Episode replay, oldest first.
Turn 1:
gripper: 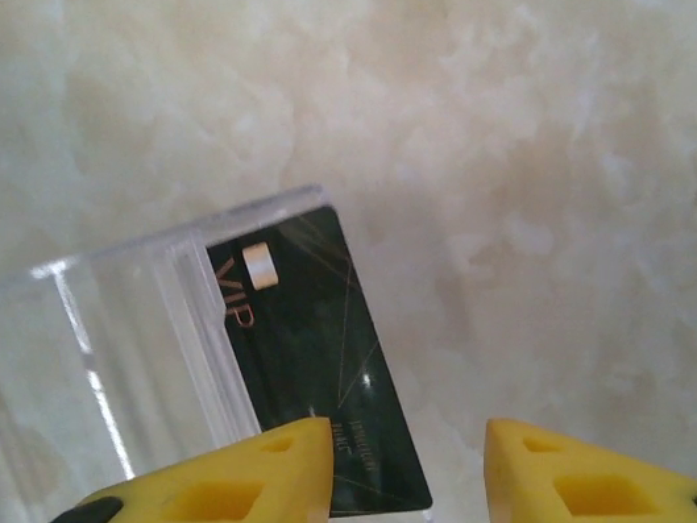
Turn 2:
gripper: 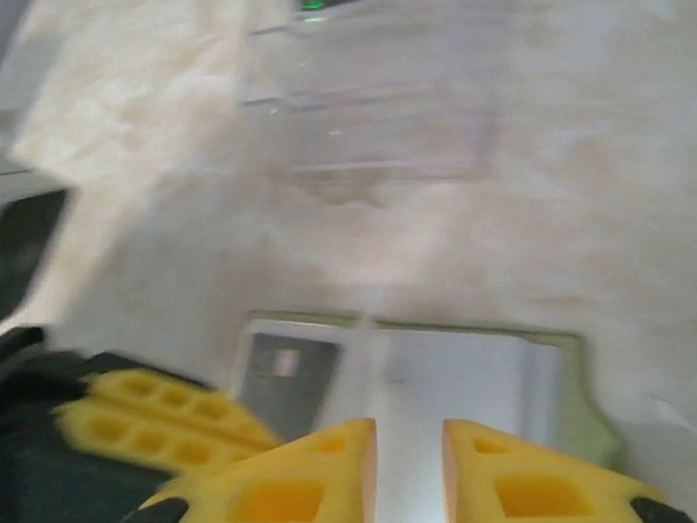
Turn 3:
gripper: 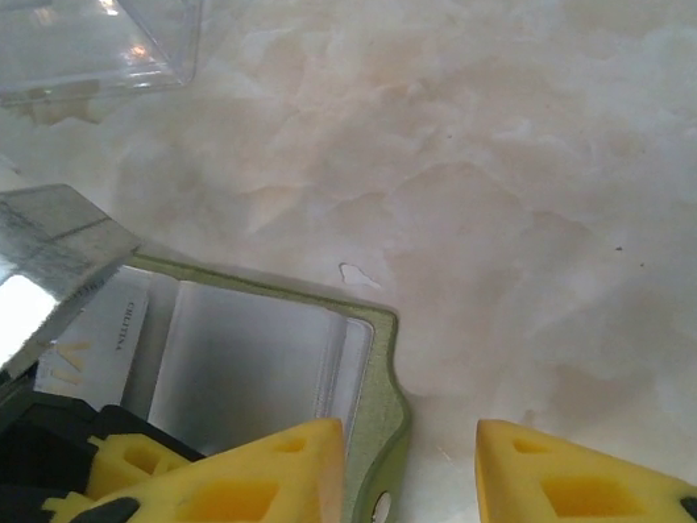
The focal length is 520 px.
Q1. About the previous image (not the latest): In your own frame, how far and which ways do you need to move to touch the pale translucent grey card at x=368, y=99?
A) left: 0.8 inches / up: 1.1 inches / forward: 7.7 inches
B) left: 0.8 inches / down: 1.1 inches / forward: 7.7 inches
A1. A) left: 0.8 inches / up: 1.1 inches / forward: 7.7 inches

